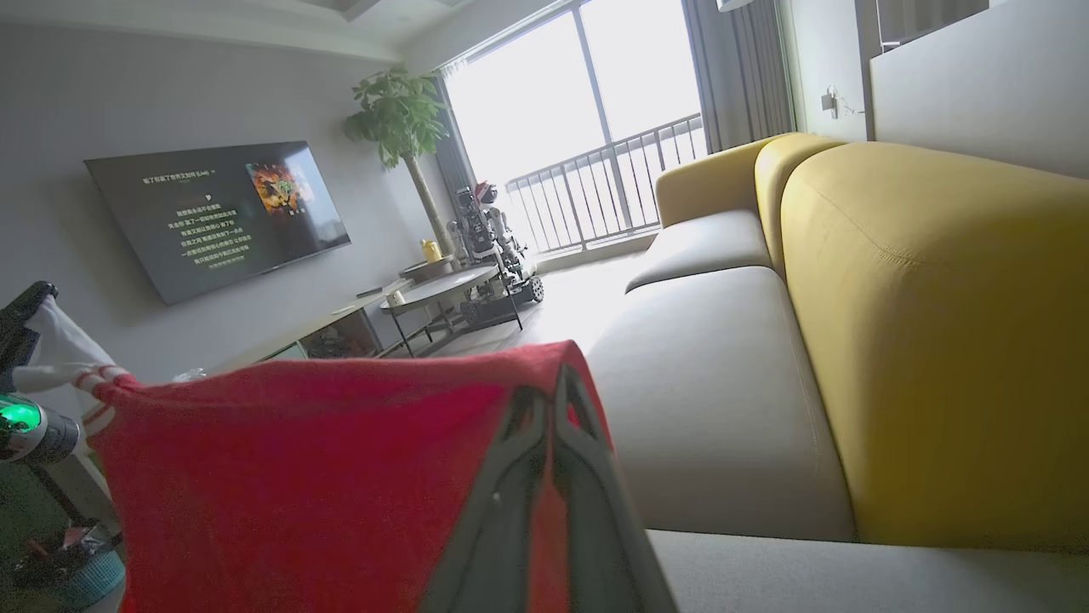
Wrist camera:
**If the camera wanted to lean toward the wall television, which way would it lean, right or left?**
left

**If the wall television were slid sideways to the farther side edge of the photo, which edge would it reach, left or right?**
right

